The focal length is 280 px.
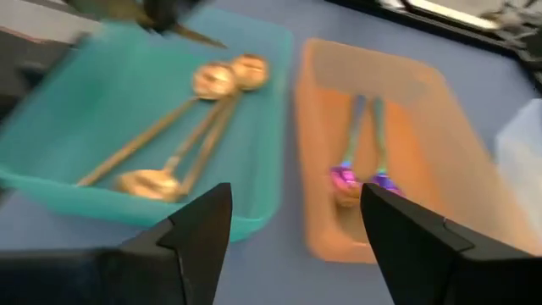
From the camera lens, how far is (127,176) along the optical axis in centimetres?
21.5

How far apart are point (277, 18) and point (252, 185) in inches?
13.54

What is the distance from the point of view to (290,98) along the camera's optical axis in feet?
1.194

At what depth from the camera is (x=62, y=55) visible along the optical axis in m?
0.242

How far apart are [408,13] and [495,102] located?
251mm

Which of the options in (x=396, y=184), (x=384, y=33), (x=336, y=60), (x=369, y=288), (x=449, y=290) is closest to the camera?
(x=449, y=290)

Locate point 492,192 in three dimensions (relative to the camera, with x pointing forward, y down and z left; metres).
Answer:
(0.267, 0.040, -0.218)

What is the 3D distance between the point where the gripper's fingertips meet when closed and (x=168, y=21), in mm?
137

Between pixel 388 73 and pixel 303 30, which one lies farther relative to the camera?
pixel 303 30

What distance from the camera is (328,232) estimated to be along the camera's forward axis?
0.683 ft

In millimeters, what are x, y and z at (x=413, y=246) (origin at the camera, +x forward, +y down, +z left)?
(73, 25, -38)

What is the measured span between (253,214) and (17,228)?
0.597 feet

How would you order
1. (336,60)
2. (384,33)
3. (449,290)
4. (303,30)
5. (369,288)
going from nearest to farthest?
(449,290) < (369,288) < (336,60) < (303,30) < (384,33)

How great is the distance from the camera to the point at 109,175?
24.4 centimetres

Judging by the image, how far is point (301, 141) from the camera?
314 mm

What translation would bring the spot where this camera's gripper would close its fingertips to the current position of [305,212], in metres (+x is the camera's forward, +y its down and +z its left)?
(0.159, 0.040, -0.023)

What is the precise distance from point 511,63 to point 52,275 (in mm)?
813

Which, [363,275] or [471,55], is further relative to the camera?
[471,55]

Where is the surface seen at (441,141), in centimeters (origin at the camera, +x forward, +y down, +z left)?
(33.2, -1.3, -20.8)

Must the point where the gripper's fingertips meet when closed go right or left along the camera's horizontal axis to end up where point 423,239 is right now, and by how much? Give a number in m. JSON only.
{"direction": "right", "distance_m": 0.028}

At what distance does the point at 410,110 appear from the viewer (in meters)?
0.392

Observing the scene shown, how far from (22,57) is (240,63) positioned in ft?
0.676

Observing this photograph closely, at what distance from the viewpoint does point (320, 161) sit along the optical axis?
239mm

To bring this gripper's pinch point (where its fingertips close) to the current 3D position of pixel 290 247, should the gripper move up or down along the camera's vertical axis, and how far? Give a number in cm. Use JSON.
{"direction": "down", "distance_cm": 6.6}

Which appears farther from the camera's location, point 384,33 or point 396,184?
point 384,33

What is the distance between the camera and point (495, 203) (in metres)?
0.263

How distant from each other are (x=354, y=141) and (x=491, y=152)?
0.223 meters
